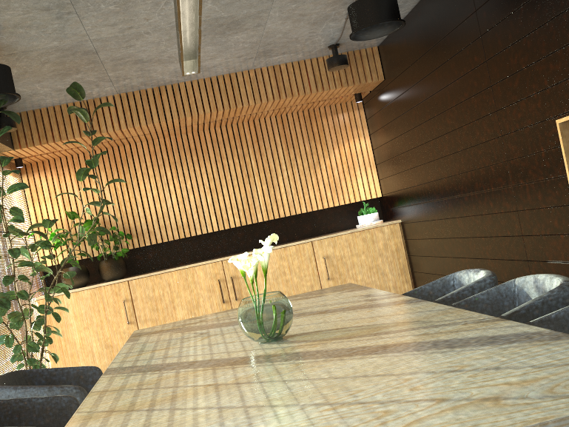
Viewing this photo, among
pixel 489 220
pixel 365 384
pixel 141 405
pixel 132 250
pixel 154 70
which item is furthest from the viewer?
pixel 132 250

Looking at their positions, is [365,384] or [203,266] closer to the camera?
[365,384]

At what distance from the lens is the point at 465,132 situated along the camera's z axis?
6449mm

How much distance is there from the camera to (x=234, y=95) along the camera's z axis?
26.8ft

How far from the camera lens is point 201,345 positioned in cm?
373

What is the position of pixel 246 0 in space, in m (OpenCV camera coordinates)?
(-0.34, -1.85, 5.77)

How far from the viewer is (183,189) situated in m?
9.14

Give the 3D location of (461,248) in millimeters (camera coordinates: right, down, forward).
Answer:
(1893, 375, 7090)

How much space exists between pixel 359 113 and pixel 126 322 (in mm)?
4381

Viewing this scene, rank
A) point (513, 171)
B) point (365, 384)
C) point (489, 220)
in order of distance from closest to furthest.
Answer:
point (365, 384) → point (513, 171) → point (489, 220)

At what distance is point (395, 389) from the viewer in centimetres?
203

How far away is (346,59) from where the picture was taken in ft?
25.8

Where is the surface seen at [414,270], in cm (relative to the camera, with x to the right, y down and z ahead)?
(173, 76, 875)

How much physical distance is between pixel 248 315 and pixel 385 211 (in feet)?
21.1

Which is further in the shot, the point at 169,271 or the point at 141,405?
the point at 169,271

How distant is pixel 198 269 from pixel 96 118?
228 centimetres

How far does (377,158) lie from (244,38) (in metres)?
3.22

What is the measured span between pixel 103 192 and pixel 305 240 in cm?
292

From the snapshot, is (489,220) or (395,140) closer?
(489,220)

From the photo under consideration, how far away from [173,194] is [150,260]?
100cm

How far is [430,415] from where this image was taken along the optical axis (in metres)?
1.72

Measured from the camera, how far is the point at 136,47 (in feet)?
20.9

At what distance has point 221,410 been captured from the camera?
2200 millimetres
